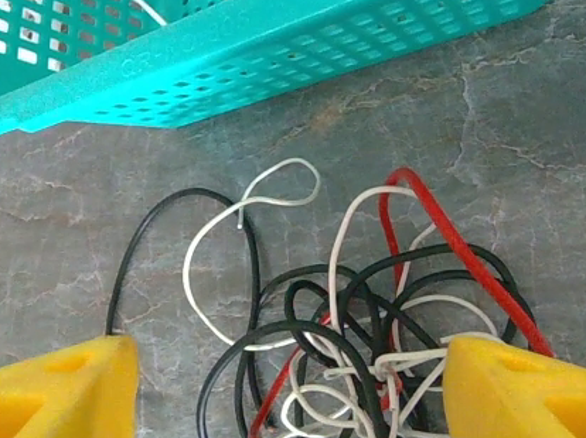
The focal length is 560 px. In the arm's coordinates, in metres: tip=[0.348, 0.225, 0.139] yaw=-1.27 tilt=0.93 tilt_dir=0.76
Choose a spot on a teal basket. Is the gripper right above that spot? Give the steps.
Teal basket: pixel (255, 34)
Going straight down, the gripper lands at: (468, 358)
Error right in the picture ~ -0.018 m
Error up in the picture ~ 0.077 m
Picture right, in the arm's axes = (cos(yaw), sin(yaw)) = (cos(-1.27), sin(-1.27)) = (0.296, -0.955)
Picture up, in the arm's axes = (-sin(yaw), cos(yaw)) = (0.955, 0.296)
Move = error right * picture right + error up * picture up = -0.018 * (0.296, -0.955) + 0.077 * (0.955, 0.296) = (0.068, 0.040) m
Target = tip + move = (0.348, 0.225) + (0.068, 0.040) = (0.416, 0.265) m
Length of the move = sqrt(0.068**2 + 0.040**2) = 0.079 m
Lined up (within 0.02 m)? 0.079 >= 0.02, so no
